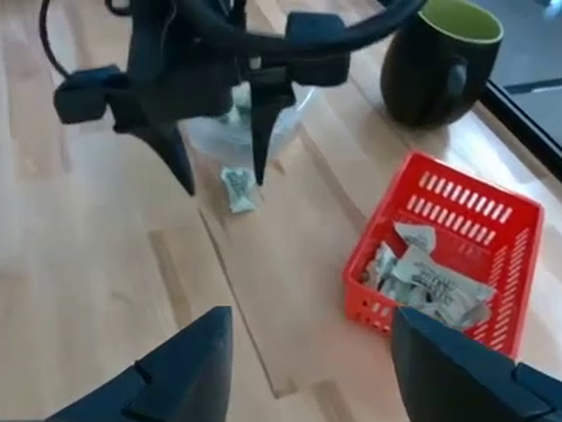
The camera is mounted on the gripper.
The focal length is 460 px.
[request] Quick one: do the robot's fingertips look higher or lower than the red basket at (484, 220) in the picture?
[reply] lower
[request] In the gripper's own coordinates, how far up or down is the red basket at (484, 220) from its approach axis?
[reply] 5.3 cm down
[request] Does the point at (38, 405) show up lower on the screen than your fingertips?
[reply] yes
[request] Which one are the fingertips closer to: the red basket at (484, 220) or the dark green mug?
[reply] red basket
